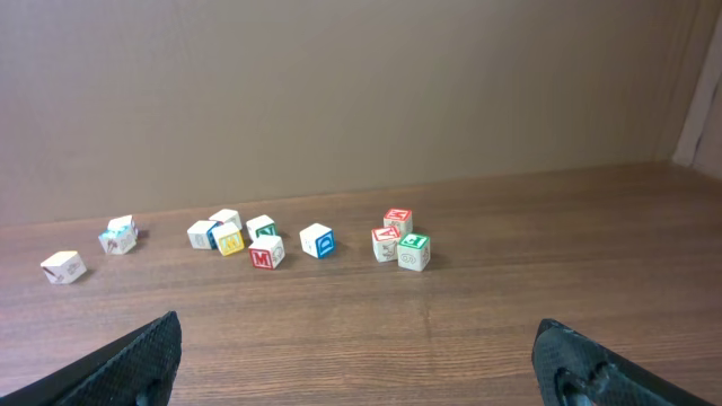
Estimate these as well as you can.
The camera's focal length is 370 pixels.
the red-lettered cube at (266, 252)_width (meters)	0.041
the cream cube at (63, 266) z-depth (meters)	0.461
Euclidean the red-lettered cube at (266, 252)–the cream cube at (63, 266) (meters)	0.267
